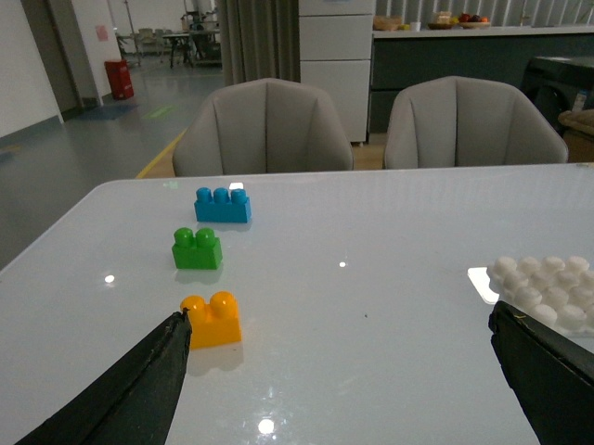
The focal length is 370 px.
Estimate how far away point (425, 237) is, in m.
0.61
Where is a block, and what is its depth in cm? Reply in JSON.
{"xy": [215, 208], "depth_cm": 66.6}
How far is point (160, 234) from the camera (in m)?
0.66
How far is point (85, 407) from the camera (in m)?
0.07
